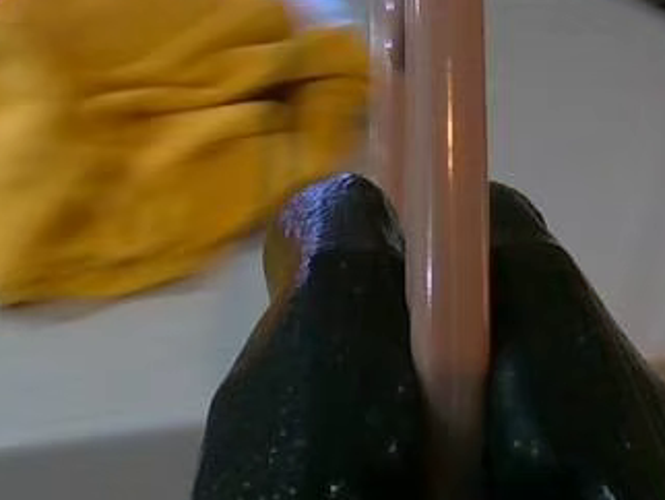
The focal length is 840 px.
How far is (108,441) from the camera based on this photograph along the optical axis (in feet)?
0.794

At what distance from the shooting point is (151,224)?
31.2 centimetres

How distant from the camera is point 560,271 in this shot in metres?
0.068

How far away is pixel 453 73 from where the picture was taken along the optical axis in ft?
0.212

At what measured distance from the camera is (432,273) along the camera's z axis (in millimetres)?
64

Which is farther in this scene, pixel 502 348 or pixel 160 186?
pixel 160 186

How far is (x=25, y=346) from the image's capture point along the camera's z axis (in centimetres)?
28.5

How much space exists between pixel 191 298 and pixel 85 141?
0.242ft

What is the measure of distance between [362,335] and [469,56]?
23mm

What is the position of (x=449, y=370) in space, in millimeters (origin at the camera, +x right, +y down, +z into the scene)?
(9, 9, 63)

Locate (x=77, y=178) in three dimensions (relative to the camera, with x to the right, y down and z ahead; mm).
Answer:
(-93, -26, 304)

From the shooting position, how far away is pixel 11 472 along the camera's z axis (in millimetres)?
246

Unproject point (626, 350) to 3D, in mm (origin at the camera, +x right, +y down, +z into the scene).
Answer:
(22, 7, 62)

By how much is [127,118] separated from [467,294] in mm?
286

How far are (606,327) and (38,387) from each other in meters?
0.232

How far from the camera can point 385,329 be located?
2.49 inches

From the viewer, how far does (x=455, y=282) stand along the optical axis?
0.063 meters
